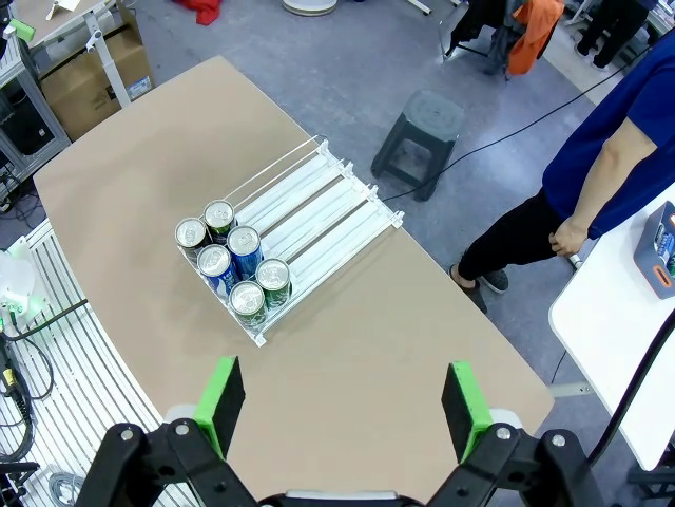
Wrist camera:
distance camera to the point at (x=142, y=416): 70.1 cm
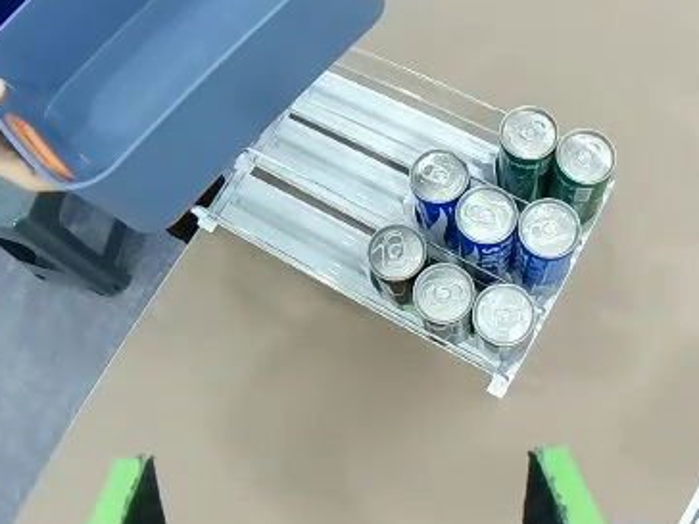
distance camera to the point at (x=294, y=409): 69.0 cm
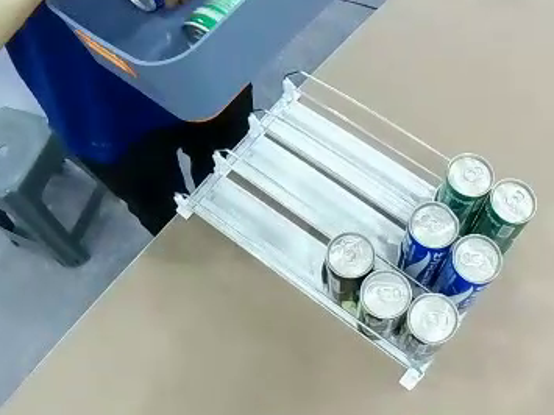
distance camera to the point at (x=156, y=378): 65.7 cm
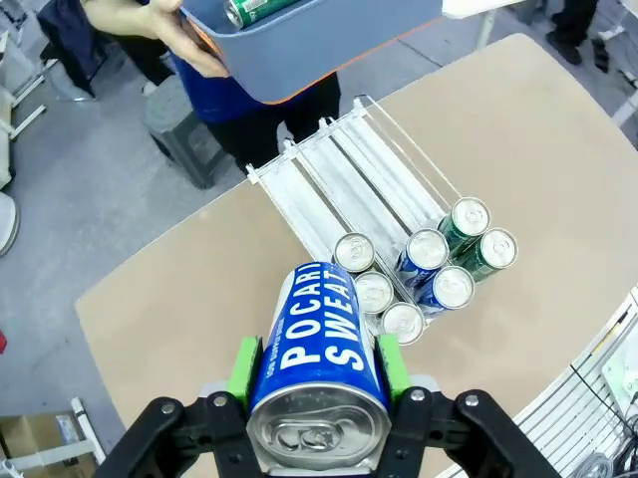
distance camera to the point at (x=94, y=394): 136.5 cm
